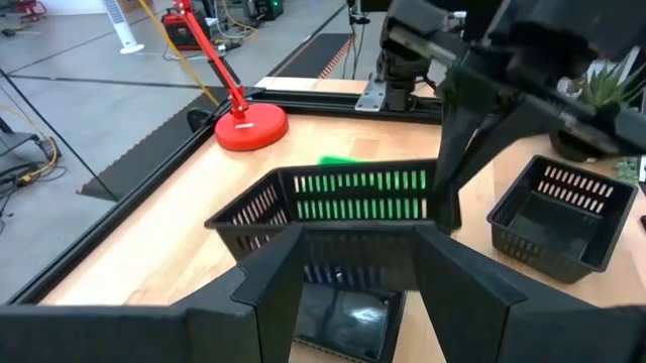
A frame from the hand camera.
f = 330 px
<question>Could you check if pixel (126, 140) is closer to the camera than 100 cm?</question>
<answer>No</answer>
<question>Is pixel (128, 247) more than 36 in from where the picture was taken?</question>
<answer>No</answer>
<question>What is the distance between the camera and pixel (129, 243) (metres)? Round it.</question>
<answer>0.49 m</answer>
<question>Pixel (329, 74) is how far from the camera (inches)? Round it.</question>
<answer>120 in</answer>
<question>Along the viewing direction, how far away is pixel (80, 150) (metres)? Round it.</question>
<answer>2.51 m</answer>
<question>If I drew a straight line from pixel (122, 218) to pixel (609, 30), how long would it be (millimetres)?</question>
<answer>606 mm</answer>
